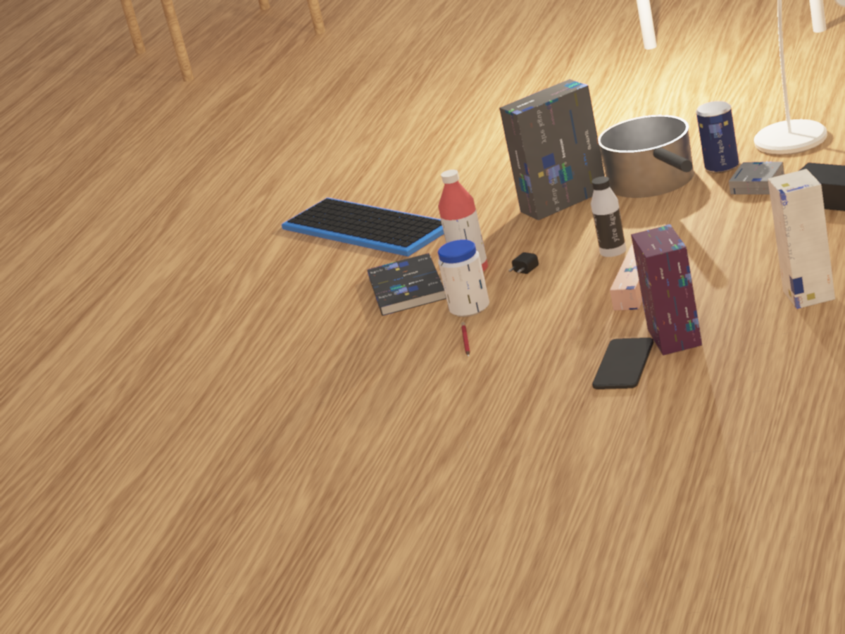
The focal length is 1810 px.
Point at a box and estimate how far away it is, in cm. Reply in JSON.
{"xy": [667, 289], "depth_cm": 277.2}
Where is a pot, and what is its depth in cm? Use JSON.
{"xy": [649, 163], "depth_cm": 333.5}
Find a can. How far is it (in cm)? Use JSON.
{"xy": [717, 137], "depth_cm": 335.8}
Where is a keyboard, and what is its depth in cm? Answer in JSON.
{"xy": [366, 226], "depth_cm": 348.3}
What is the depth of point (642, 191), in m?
3.364
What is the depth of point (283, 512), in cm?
264.3
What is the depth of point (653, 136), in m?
3.483
